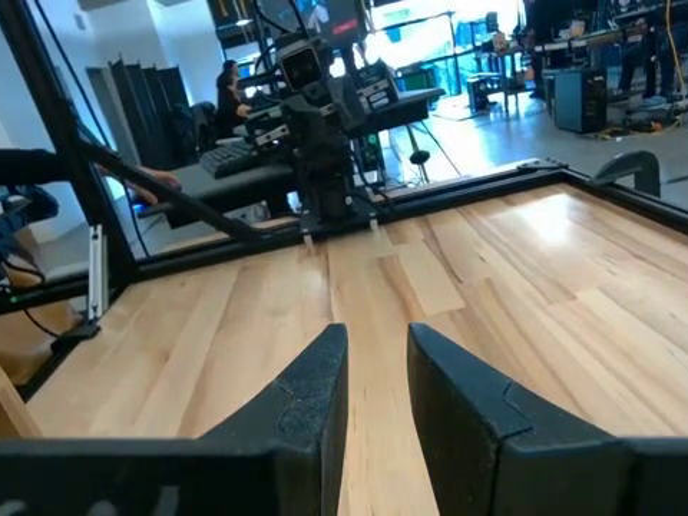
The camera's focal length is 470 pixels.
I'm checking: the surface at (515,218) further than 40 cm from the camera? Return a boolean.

True

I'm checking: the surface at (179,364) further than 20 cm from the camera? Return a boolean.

True

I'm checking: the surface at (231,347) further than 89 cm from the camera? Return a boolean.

False

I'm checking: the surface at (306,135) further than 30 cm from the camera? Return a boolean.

True

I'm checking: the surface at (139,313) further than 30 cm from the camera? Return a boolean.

True

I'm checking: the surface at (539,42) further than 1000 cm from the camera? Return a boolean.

False

